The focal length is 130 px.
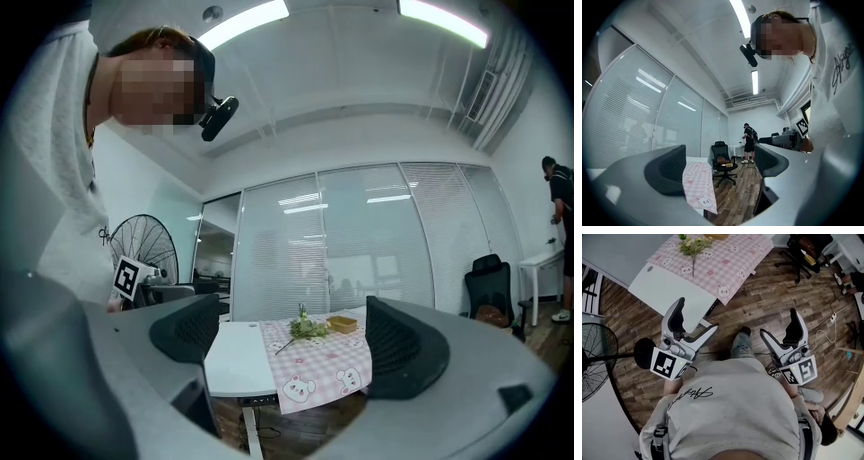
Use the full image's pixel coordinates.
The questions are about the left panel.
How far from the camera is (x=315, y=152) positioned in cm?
173.6

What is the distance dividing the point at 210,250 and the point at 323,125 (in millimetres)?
2685

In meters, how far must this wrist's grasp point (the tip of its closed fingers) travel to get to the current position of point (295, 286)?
1.32

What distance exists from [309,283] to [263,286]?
20.27 inches

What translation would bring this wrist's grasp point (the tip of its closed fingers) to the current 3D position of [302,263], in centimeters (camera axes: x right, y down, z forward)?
(13.7, 28.6, 126.7)

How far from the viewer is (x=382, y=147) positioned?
147.0 centimetres

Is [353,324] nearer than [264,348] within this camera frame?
No

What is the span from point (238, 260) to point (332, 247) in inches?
44.13

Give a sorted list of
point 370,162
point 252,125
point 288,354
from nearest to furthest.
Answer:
point 288,354
point 370,162
point 252,125

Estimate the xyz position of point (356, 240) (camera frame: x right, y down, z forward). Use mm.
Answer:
(672, 96, 1273)

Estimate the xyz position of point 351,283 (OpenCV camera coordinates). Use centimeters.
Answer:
(59.1, 49.5, 116.6)

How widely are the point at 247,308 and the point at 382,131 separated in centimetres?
304.1

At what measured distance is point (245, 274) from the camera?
59.93 inches

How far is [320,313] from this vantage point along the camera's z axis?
1172mm

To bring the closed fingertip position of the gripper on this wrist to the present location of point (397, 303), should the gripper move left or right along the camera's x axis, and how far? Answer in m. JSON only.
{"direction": "right", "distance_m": 0.073}

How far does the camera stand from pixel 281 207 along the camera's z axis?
1650 mm

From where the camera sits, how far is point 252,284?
1.46 metres

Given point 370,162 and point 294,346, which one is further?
point 370,162

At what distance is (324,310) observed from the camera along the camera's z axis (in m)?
1.17

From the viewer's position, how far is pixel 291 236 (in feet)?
4.92

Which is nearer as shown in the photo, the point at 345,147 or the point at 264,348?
the point at 264,348

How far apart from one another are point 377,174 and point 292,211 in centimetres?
113.8

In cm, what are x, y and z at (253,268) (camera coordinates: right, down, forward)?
(-40.2, 44.2, 151.1)

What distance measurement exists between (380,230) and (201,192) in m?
2.77

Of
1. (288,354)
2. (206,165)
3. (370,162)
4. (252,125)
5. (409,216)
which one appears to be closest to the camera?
(288,354)

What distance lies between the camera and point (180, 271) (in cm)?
164.8

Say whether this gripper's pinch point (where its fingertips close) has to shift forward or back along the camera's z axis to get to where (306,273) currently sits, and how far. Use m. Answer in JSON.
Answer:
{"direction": "forward", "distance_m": 1.227}
